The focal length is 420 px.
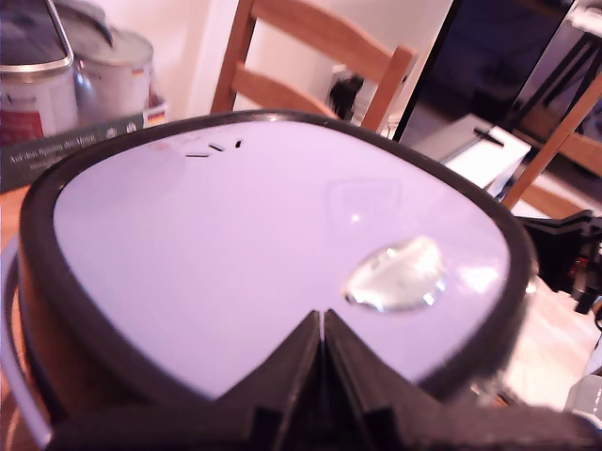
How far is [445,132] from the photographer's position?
2.076m

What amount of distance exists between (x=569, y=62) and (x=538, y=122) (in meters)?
0.513

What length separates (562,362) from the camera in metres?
0.902

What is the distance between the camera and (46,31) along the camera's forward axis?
531 millimetres

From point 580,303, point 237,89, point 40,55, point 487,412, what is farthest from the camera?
point 237,89

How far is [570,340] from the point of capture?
0.961 metres

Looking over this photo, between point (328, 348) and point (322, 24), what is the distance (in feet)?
2.537

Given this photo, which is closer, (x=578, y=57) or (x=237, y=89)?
(x=237, y=89)

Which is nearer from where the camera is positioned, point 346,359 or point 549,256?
point 346,359

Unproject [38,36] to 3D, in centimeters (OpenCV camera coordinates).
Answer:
(-32.1, -22.9, 51.6)

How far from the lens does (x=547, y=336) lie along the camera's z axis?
94.7cm

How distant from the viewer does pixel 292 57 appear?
116.7cm

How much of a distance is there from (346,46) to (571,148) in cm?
66.0

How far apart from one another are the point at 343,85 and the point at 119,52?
3.312 feet

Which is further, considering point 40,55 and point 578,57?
point 578,57

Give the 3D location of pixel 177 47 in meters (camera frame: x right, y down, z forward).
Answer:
(-0.255, -0.358, 0.863)

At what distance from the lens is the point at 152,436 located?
0.177ft

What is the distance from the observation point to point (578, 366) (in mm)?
906

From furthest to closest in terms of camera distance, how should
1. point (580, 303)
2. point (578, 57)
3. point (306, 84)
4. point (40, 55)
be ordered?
point (578, 57) > point (306, 84) > point (40, 55) > point (580, 303)

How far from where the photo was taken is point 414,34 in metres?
1.709

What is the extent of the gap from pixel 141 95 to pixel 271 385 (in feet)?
1.848

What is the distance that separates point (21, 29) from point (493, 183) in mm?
1842

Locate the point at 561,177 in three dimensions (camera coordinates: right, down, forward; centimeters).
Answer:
(179.7, -33.5, 299.9)
